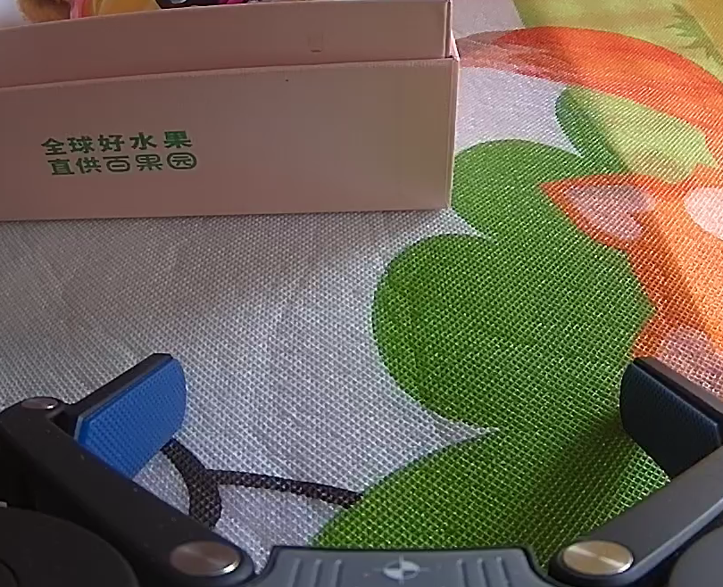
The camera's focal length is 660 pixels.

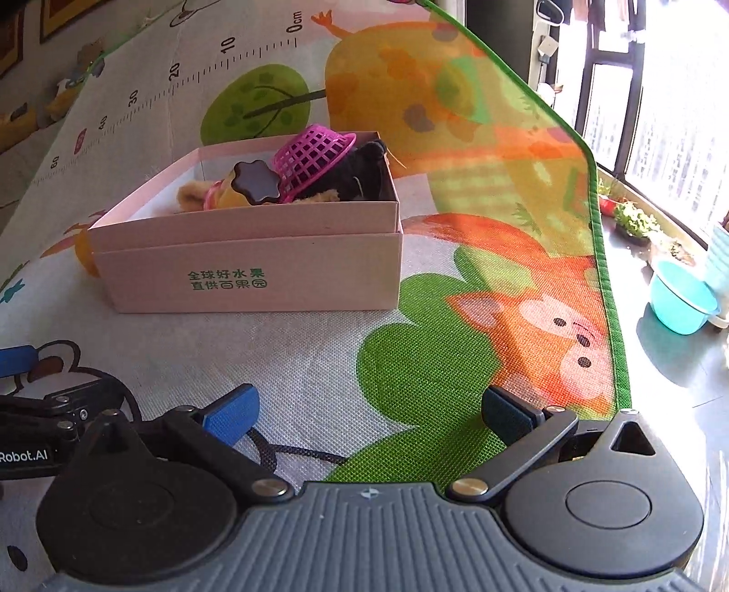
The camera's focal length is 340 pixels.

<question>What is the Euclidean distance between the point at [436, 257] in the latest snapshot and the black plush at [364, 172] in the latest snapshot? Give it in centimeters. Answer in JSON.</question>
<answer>{"value_cm": 8.2}</answer>
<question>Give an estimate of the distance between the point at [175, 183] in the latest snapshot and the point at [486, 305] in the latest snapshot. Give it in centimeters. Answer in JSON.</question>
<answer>{"value_cm": 27.9}</answer>
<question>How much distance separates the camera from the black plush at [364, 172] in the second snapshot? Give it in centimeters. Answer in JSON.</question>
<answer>{"value_cm": 22.4}</answer>
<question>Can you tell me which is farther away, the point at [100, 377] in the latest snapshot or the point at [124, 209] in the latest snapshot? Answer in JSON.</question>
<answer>{"value": "point at [124, 209] in the latest snapshot"}</answer>
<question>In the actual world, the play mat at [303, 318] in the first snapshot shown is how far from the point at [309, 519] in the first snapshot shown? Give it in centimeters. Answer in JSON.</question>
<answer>{"value_cm": 5.6}</answer>
